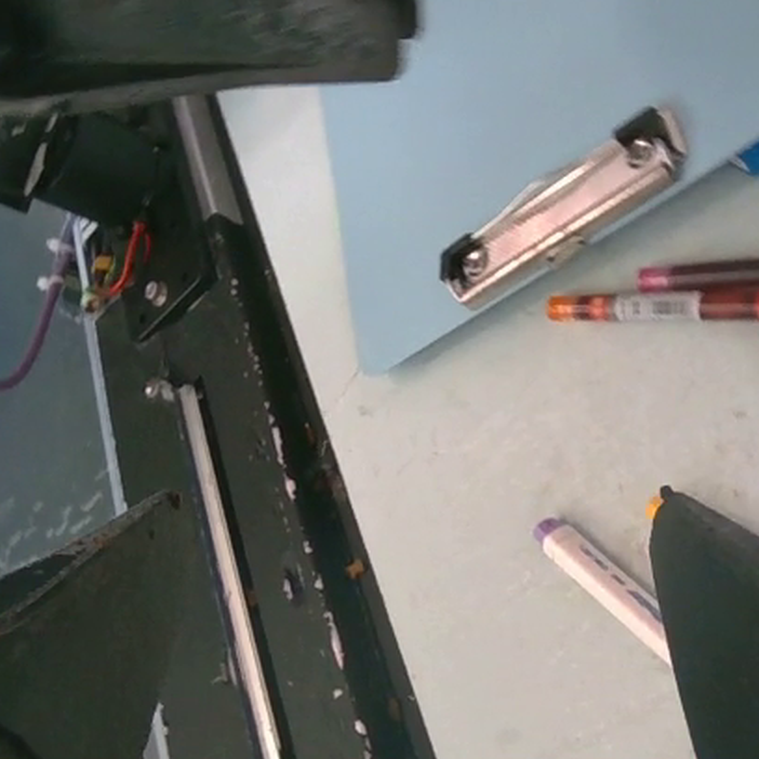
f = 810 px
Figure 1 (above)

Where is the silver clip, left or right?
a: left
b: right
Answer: b
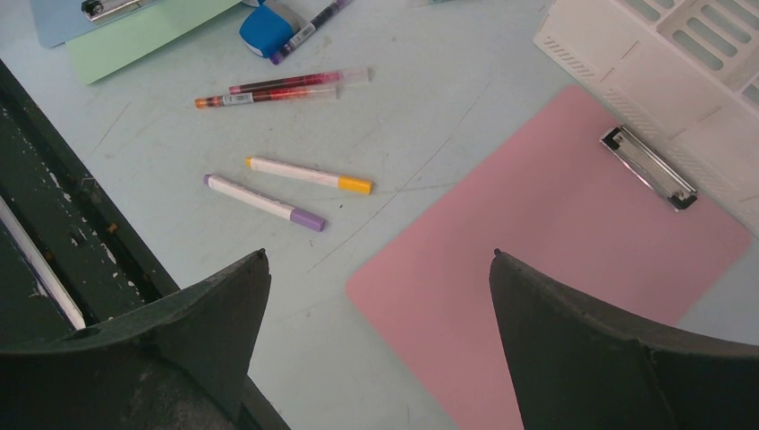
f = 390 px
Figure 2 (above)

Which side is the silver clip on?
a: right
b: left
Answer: a
